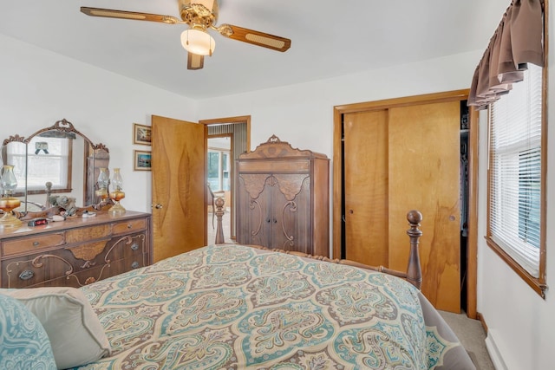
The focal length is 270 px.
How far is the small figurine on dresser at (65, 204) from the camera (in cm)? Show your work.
Edge pixels: (51, 207), (77, 207)
Real size ≈ 24.8 cm
Size in the image = 77 - 51 = 26 px
Depth = focal length * real size / size in the image = 270 * 24.8 / 26 = 257.5 cm
